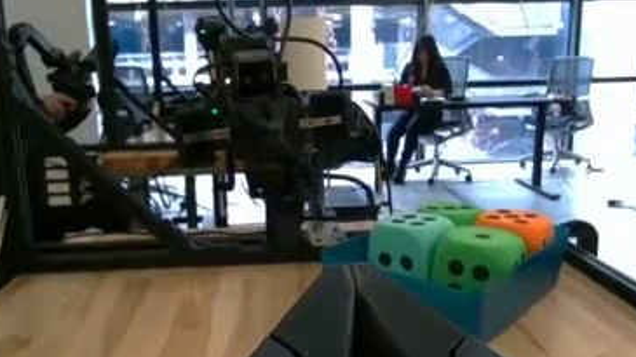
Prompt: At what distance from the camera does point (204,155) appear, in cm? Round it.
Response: It's 62 cm away.

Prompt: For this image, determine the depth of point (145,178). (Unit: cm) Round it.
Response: About 173 cm from the camera.

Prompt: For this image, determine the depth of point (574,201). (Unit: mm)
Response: It's about 4204 mm away.

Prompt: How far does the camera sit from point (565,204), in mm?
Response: 4145 mm or so.

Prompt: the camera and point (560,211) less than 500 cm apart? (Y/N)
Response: Y

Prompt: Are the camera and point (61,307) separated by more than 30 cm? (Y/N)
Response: Y

